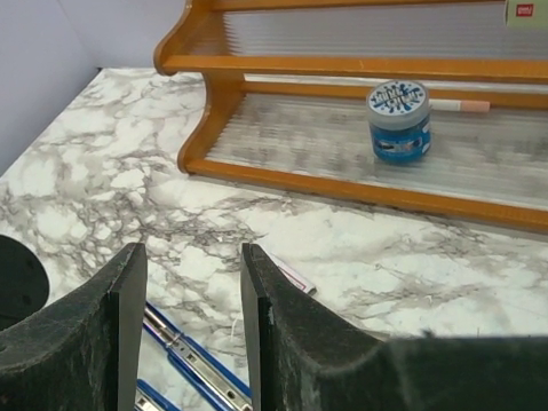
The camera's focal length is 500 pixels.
Seen from the camera, pixel (299, 190) lies at a depth of 0.597 m.
The actual distance between pixel (462, 234) and pixel (111, 340) is close to 0.485 m.
The camera's distance to pixel (356, 174) is greater than its distance to pixel (476, 17) by 0.080 m.
The distance from the camera to pixel (462, 234) exceeds that to pixel (114, 301) by 0.429 m.
From the viewpoint of this photo, pixel (132, 53) is 0.906 m away.
The camera is separated from pixel (111, 340) by 0.092 m.
